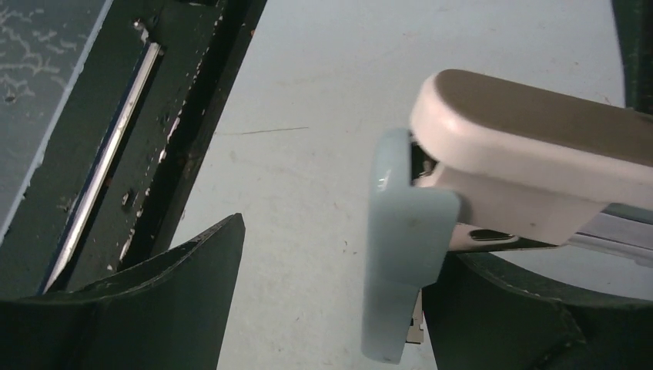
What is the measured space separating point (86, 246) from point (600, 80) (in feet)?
1.261

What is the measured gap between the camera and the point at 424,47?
0.767 feet

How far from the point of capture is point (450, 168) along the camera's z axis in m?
0.067

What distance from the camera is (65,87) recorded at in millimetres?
299

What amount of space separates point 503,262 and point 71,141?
33.9cm

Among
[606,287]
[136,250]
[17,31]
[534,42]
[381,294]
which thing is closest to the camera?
[381,294]

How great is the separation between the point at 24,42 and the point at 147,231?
0.808ft

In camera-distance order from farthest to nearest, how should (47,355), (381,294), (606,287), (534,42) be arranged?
(534,42) > (606,287) > (381,294) > (47,355)

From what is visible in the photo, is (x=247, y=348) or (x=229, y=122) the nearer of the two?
(x=247, y=348)

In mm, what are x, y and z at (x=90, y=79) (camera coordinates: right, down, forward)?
(-214, -95, 294)

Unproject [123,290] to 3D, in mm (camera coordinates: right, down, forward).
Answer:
(-44, 22, 70)

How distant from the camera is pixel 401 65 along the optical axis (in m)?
0.235

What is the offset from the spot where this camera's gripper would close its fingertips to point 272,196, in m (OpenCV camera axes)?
(-0.039, -0.008, 0.088)

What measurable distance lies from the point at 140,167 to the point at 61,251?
9.4 centimetres

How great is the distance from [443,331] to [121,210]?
0.257m

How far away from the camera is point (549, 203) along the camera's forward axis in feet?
0.230

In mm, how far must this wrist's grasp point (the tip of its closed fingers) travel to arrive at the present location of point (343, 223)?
74

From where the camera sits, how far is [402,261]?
0.260 ft

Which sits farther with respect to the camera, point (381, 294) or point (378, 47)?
point (378, 47)

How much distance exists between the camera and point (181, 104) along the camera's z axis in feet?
0.880

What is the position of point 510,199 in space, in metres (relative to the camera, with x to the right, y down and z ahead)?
(0.039, 0.003, 0.071)

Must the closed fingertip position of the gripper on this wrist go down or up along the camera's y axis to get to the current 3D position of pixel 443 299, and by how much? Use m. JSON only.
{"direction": "down", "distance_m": 0.020}

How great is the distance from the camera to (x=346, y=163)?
0.230 m

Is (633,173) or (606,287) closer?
(633,173)

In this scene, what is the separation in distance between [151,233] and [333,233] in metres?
0.145

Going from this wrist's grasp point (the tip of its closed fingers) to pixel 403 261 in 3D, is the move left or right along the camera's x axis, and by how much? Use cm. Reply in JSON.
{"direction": "right", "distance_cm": 1.9}

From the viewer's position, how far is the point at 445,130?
0.208ft
